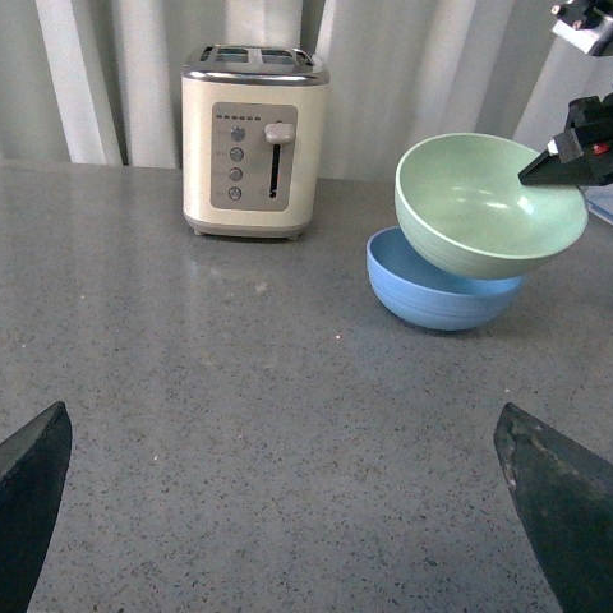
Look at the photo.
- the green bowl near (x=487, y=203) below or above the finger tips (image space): above
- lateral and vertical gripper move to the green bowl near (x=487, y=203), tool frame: 221 mm right / 71 mm down
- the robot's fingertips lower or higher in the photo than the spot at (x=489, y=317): lower
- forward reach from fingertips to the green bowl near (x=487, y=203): 363 mm
